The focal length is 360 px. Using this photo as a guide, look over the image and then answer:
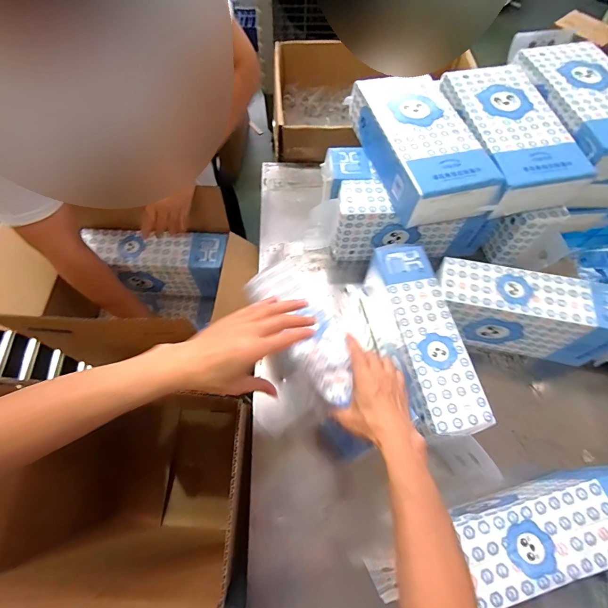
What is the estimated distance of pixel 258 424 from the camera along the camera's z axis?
25.99 inches

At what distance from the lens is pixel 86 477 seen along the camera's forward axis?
0.787 meters

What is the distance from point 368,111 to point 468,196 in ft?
0.935

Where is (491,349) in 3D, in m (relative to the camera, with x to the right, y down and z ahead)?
(0.398, 0.097, 0.753)

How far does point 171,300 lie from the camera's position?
95.3cm

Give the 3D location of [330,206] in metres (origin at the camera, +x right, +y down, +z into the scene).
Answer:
(0.053, -0.197, 0.715)

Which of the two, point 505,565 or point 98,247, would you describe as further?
point 98,247

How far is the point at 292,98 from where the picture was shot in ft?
3.958

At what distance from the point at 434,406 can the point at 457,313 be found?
0.195 m

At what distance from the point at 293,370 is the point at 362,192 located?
382mm

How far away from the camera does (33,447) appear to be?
33.4cm

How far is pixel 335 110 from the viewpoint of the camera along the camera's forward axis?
123.0 centimetres

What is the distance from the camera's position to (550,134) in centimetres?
67.7

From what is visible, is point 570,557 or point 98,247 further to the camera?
point 98,247

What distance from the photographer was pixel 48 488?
29.18 inches

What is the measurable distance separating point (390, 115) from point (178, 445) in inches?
35.42

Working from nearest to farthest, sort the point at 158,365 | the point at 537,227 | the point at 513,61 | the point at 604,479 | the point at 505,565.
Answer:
the point at 158,365 → the point at 505,565 → the point at 604,479 → the point at 537,227 → the point at 513,61

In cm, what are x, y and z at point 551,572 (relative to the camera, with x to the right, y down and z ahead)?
(30.7, 33.3, 44.0)

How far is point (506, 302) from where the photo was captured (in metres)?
0.613

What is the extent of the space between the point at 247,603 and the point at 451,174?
30.84 inches

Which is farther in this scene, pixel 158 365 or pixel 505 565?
pixel 505 565

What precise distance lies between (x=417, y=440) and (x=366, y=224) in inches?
17.38

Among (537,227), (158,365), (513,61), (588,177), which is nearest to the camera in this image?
(158,365)
